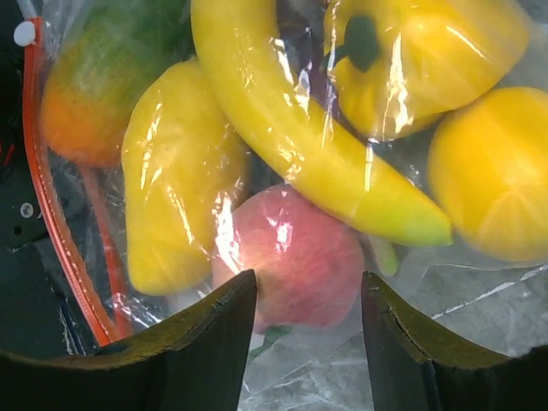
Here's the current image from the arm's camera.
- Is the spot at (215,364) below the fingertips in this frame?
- yes
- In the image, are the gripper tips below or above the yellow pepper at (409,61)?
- below
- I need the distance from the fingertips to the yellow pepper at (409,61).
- 90 mm
